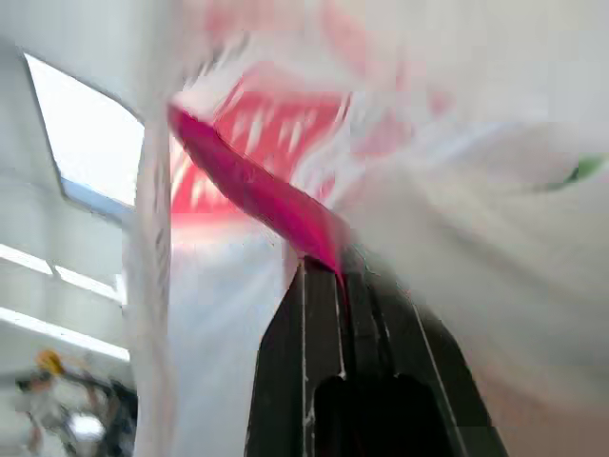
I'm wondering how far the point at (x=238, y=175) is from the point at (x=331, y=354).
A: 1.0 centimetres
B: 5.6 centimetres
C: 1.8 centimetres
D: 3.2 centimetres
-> B
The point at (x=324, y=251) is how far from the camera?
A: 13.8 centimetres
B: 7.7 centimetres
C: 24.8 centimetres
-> B
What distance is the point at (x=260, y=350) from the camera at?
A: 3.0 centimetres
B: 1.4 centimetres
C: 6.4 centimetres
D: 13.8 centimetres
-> C
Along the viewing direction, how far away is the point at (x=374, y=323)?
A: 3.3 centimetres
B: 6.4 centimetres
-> B
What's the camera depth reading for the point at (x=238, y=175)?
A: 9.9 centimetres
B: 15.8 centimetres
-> A
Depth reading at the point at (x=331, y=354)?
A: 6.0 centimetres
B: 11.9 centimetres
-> A
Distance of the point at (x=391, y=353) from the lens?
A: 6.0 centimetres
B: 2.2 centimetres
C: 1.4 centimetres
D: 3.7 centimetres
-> A
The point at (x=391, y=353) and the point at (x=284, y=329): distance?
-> 1.8 centimetres
